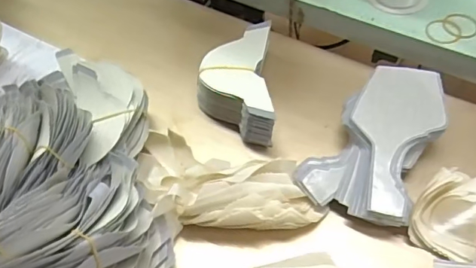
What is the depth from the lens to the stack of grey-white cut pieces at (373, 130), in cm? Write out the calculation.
Edge pixels: (409, 67), (349, 215)
Actual span parallel to the image plane ≈ 16.8 cm
Span in the image = √((409 − 349)² + (215 − 67)²) = 160 px
Focal length ≈ 480 px
Depth = focal length × actual span / span in the image = 480 × 16.8 / 160 = 50.4 cm
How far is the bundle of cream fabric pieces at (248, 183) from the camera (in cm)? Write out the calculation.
Edge pixels: (139, 167), (326, 214)
Actual span parallel to the image plane ≈ 19.2 cm
Span in the image = √((326 − 139)² + (214 − 167)²) = 193 px
Depth = focal length × actual span / span in the image = 480 × 19.2 / 193 = 47.8 cm
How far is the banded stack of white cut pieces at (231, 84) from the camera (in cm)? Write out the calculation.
Edge pixels: (261, 22), (267, 147)
Actual span parallel to the image plane ≈ 14.6 cm
Span in the image = √((267 − 261)² + (147 − 22)²) = 125 px
Depth = focal length × actual span / span in the image = 480 × 14.6 / 125 = 56.1 cm
